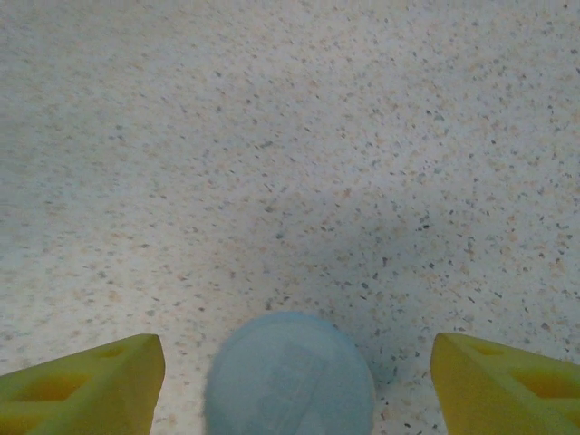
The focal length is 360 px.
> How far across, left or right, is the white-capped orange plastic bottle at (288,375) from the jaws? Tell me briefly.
About 0.002 meters to the left, I think.
